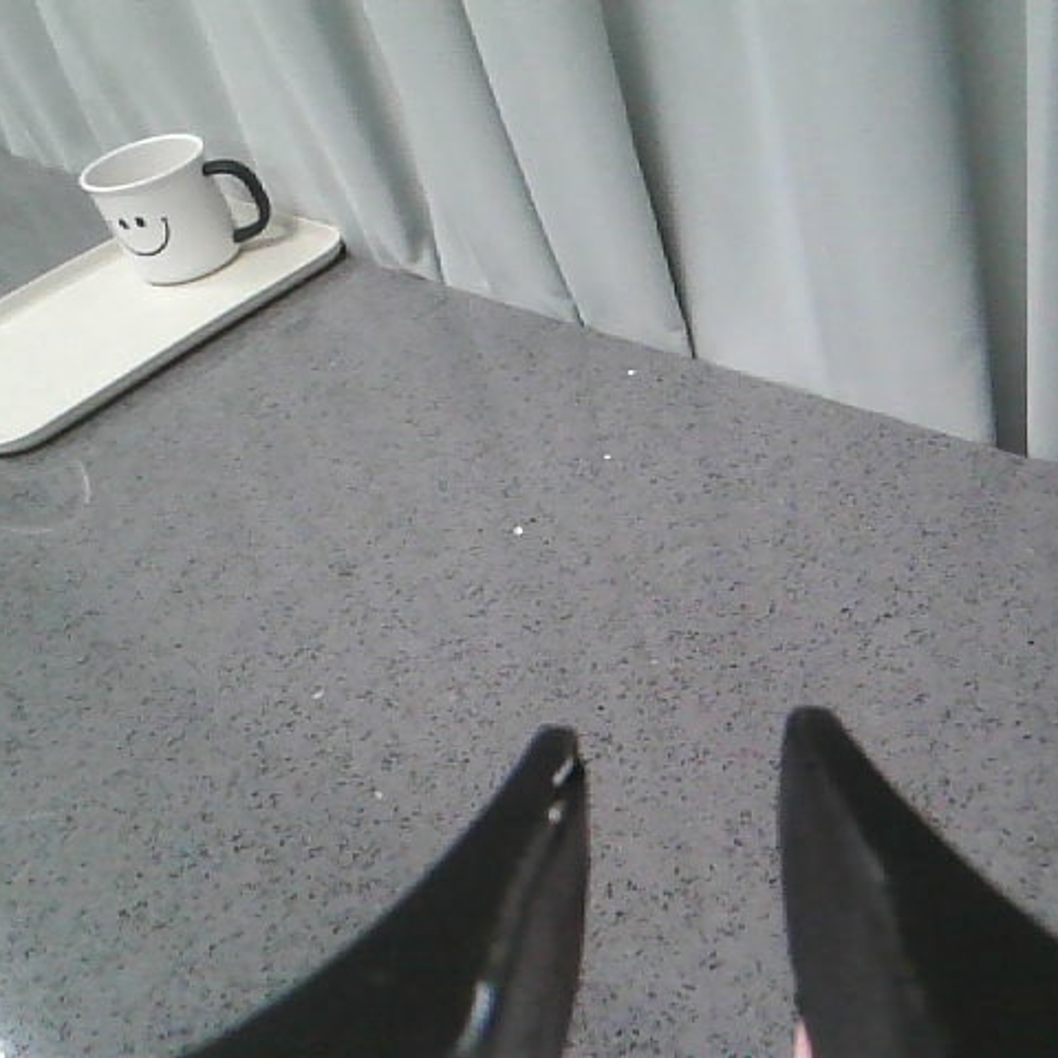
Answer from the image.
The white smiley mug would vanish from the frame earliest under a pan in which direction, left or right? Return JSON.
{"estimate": "right"}

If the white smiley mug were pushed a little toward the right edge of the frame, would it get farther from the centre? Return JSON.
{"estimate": "no"}

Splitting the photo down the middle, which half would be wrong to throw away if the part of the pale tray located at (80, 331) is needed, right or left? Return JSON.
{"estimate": "left"}

